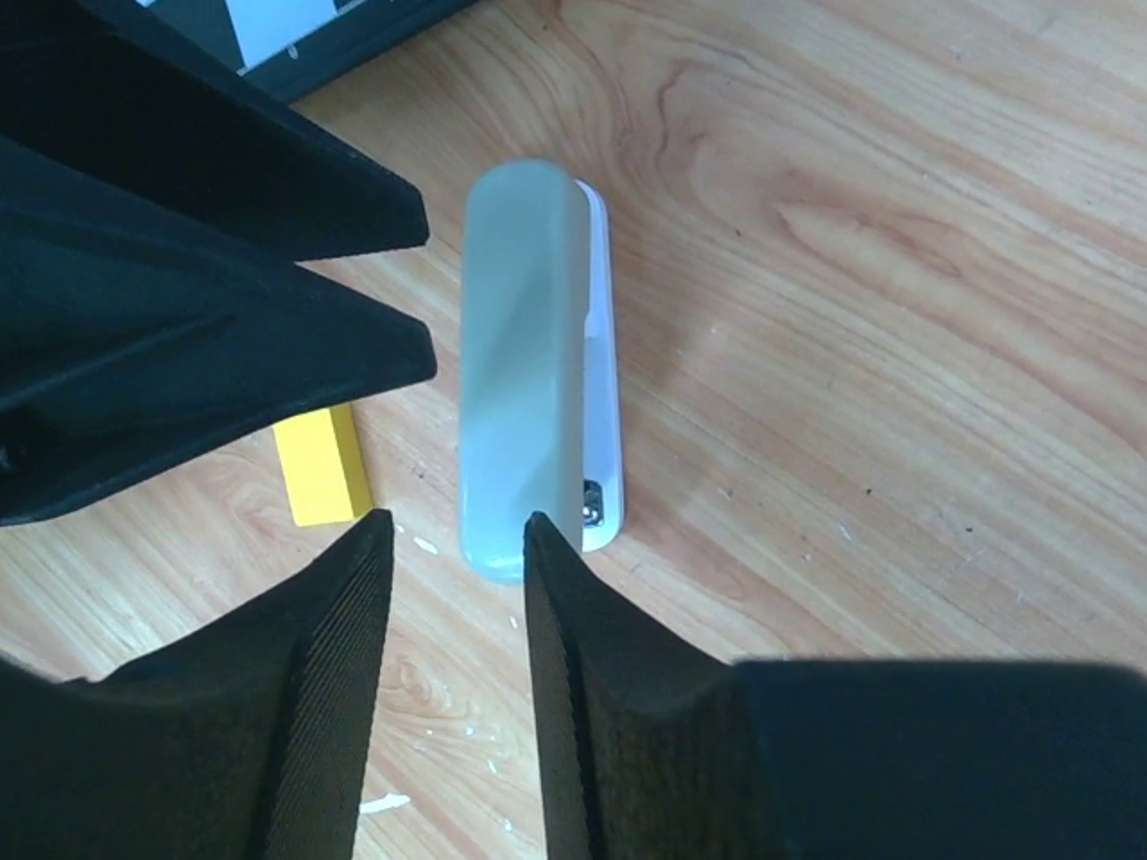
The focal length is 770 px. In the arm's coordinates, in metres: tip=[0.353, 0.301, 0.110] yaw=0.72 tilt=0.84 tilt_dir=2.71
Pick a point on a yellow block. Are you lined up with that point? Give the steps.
Yellow block: pixel (318, 434)
Where the gripper would land if lowered vertically: (528, 490)
Error right in the image ≈ -0.091 m
Error up in the image ≈ 0.004 m
Image right, in the arm's axes = (cos(yaw), sin(yaw)) = (cos(0.72), sin(0.72)) = (0.752, 0.659)
Image up, in the arm's axes = (-sin(yaw), cos(yaw)) = (-0.659, 0.752)
Move = error right × image right + error up × image up = -0.091 × (0.752, 0.659) + 0.004 × (-0.659, 0.752) = (-0.071, -0.057) m
Goal = tip + move = (0.353, 0.301) + (-0.071, -0.057) = (0.282, 0.244) m
Length of the move = √((-0.071)² + (-0.057)²) = 0.091 m
Lined up (within 0.02 m)? 0.091 ≥ 0.02, so no
